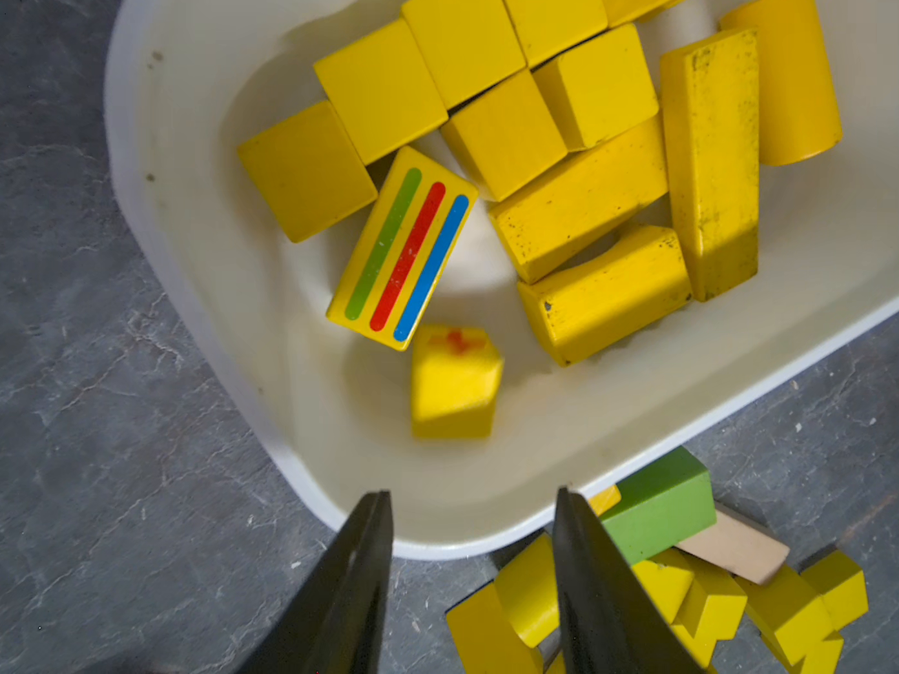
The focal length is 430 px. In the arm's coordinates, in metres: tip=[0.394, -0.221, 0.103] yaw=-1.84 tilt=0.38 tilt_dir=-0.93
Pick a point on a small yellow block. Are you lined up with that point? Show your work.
Small yellow block: at (454, 385)
Going straight down, the gripper lands at: (430, 403)
Error right in the picture ≈ 0.009 m
Error up in the picture ≈ 0.007 m
Picture right, in the arm's axes = (cos(yaw), sin(yaw)) = (cos(-1.84), sin(-1.84)) = (-0.266, -0.964)
Picture up, in the arm's axes = (-sin(yaw), cos(yaw)) = (0.964, -0.266)
Move = error right × picture right + error up × picture up = 0.009 × (-0.266, -0.964) + 0.007 × (0.964, -0.266) = (0.004, -0.011) m
Target = tip + move = (0.394, -0.221) + (0.004, -0.011) = (0.398, -0.232) m
Distance to move = √(0.004² + (-0.011)²) = 0.012 m
Lined up (within 0.02 m)? 0.012 < 0.02, so yes
